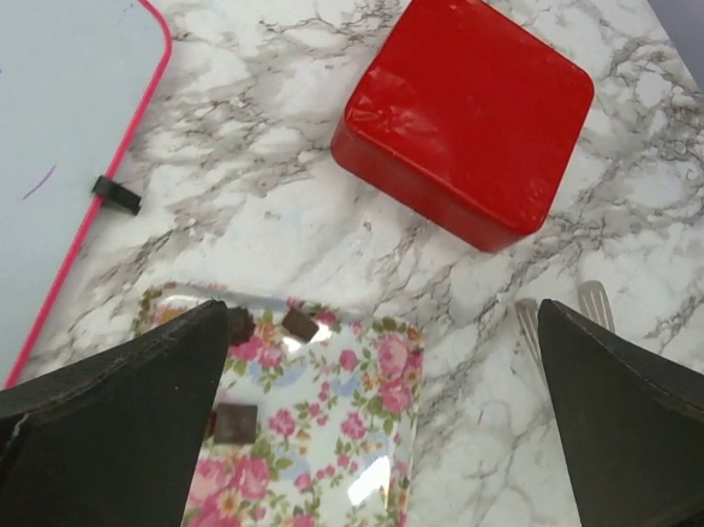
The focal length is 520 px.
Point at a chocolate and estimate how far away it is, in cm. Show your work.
Position in the image: (234, 431)
Edge pixels: (234, 443), (236, 404)
Span in pixels = √((236 − 234)² + (443 − 404)²) = 39 px
Physical span ≈ 2.5 cm
Distance = focal length × physical span / span in pixels = 520 × 2.5 / 39 = 33.3 cm
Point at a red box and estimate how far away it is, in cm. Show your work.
Position in the image: (460, 125)
Edge pixels: (374, 60), (562, 174)
Span in pixels = √((562 − 374)² + (174 − 60)²) = 220 px
Physical span ≈ 18.2 cm
Distance = focal length × physical span / span in pixels = 520 × 18.2 / 220 = 43.0 cm
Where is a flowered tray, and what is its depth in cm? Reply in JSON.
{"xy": [318, 473], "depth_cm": 38.0}
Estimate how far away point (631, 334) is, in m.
0.501
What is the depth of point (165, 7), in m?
0.438
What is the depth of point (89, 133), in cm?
34.6
